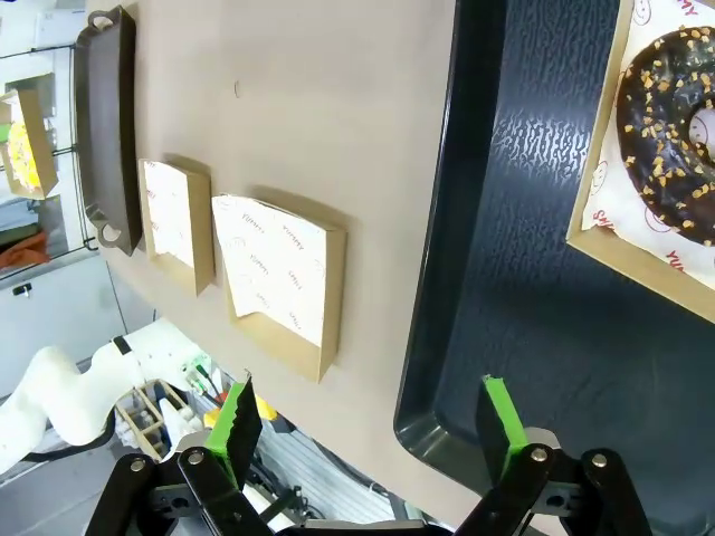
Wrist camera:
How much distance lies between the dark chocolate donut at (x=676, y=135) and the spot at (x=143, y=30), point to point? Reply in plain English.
56.2 centimetres or so.
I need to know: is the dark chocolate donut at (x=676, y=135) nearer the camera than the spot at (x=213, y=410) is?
Yes
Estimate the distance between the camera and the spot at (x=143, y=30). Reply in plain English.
Looks like 40.2 centimetres.
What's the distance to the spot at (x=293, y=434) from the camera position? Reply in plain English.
Close to 74.1 centimetres.
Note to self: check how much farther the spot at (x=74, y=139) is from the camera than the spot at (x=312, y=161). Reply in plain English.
The spot at (x=74, y=139) is farther by 247.8 centimetres.
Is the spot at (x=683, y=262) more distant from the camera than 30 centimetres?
No
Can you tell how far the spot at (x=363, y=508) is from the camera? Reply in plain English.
It's about 68.4 centimetres away.
